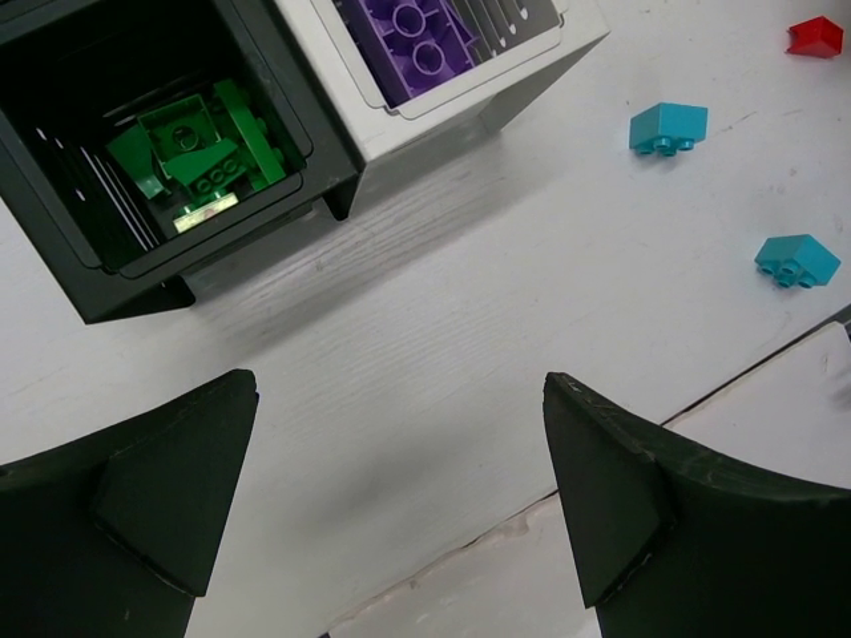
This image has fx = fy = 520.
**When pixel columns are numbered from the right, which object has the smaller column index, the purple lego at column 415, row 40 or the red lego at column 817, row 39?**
The red lego

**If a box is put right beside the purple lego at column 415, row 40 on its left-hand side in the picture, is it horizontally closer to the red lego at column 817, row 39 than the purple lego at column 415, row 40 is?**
No

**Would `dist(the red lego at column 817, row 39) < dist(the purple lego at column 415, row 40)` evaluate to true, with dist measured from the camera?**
No

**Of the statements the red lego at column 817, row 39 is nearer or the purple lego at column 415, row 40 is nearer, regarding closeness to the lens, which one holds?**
The purple lego is nearer

